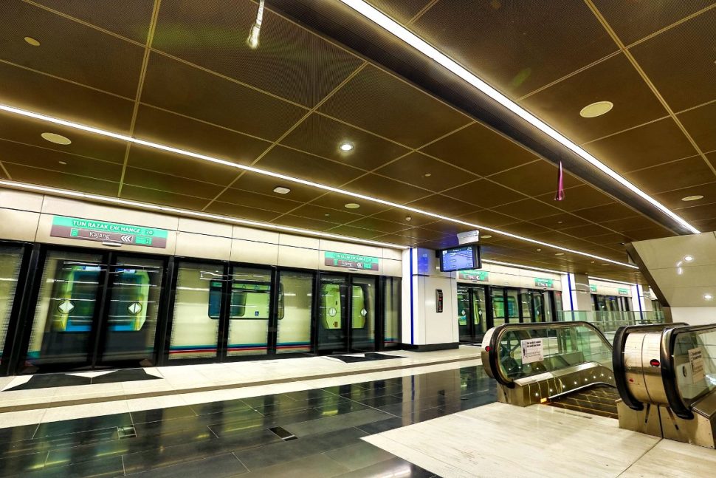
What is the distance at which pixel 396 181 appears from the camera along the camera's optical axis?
216 inches

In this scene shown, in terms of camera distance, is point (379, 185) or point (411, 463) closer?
point (411, 463)

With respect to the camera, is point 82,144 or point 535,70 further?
point 82,144

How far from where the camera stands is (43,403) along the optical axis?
4.57m

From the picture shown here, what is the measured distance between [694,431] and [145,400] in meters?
6.54

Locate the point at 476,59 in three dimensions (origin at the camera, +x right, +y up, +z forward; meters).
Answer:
(0.96, 1.45, 2.83)

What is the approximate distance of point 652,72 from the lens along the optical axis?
294 centimetres

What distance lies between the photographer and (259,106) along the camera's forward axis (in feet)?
11.6

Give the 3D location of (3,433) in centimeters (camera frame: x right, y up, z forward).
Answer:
(-368, -202, 364)

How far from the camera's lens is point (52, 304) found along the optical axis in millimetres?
6625

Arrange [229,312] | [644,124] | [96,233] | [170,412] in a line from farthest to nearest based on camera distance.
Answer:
[229,312] → [96,233] → [170,412] → [644,124]

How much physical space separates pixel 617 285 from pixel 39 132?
2699 centimetres

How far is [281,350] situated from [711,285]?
461 inches

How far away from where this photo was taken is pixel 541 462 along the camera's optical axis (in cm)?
305

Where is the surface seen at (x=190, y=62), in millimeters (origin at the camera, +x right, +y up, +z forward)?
(-1399, 1470, 2918)

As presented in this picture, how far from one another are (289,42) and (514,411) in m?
4.99

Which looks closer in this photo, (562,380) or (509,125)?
(509,125)

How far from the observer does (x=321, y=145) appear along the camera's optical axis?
4.35 meters

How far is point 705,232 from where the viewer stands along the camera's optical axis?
851 cm

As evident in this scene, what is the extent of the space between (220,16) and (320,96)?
3.60ft

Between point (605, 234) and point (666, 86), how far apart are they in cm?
691

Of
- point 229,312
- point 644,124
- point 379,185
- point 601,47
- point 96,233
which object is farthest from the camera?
point 229,312

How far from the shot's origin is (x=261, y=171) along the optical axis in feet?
17.1
